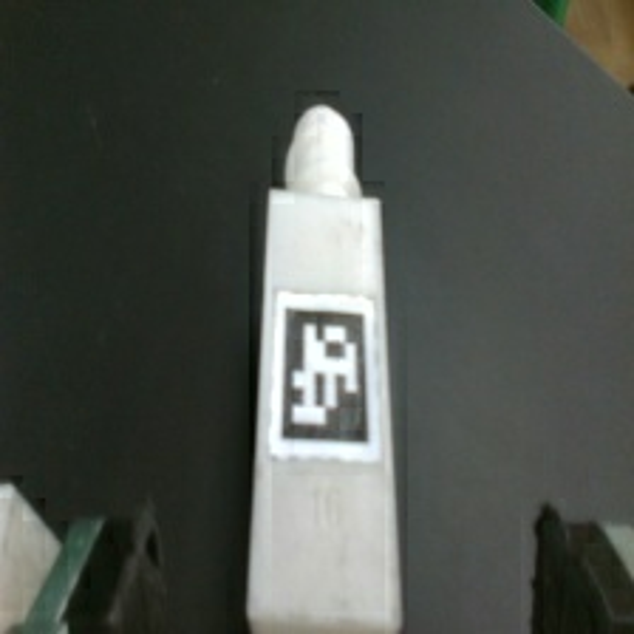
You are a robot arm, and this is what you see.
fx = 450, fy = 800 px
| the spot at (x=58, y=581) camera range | 7 cm |
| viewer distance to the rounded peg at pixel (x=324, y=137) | 14 cm |
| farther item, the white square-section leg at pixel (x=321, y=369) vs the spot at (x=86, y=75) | the spot at (x=86, y=75) |
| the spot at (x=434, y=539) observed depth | 12 cm |
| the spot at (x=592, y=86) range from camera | 19 cm |
